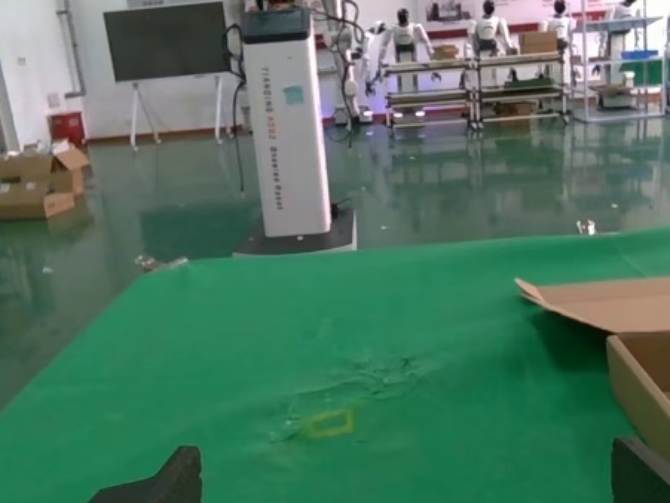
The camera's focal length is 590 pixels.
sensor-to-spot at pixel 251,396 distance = 0.56 m
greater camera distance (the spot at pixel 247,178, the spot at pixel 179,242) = the spot at pixel 247,178
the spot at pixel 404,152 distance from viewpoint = 5.10 m
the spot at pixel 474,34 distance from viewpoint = 5.68 m
